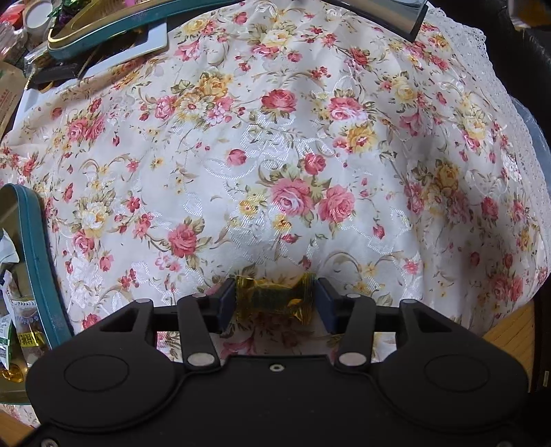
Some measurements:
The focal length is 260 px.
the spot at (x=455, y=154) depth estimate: 18.3 cm
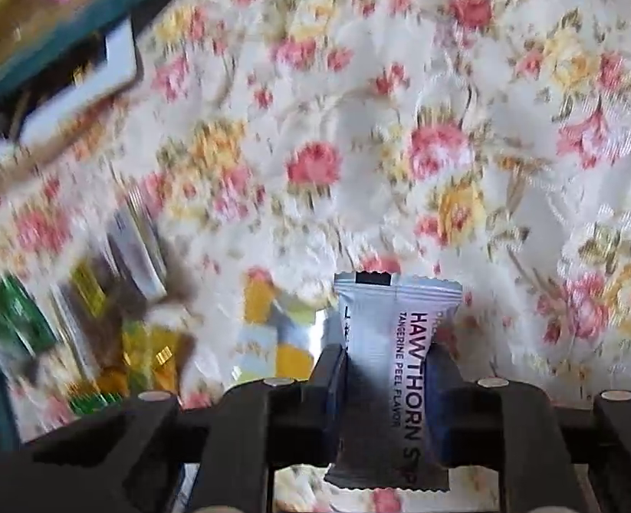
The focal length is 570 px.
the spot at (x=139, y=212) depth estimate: 27.6 cm
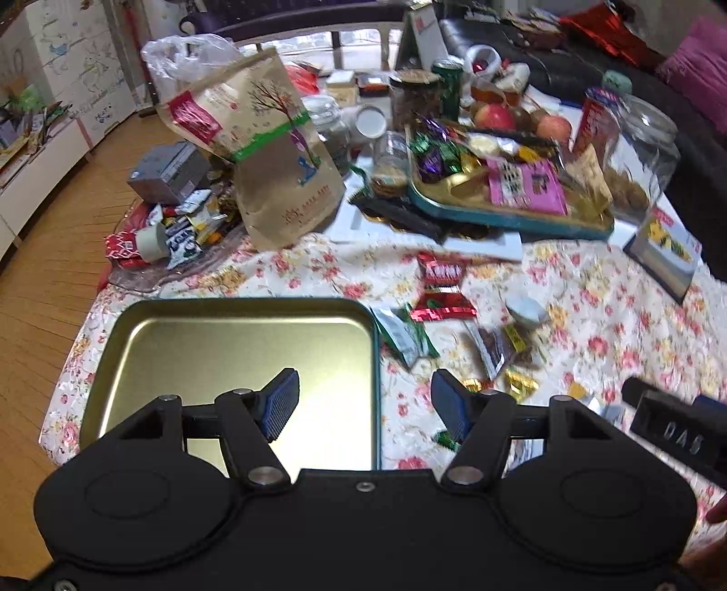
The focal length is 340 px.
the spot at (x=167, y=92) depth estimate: 31.1 cm
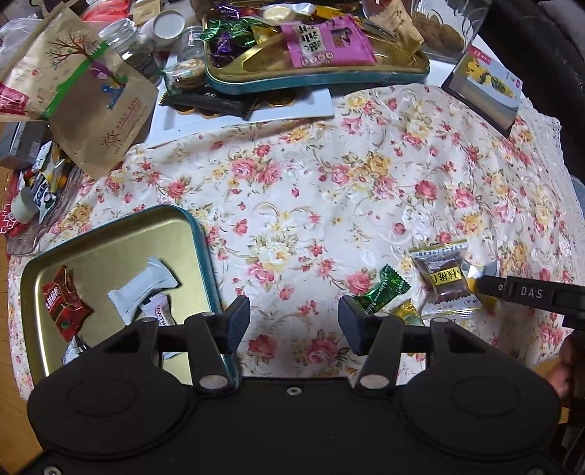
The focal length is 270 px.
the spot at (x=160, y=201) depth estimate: 27.8 cm
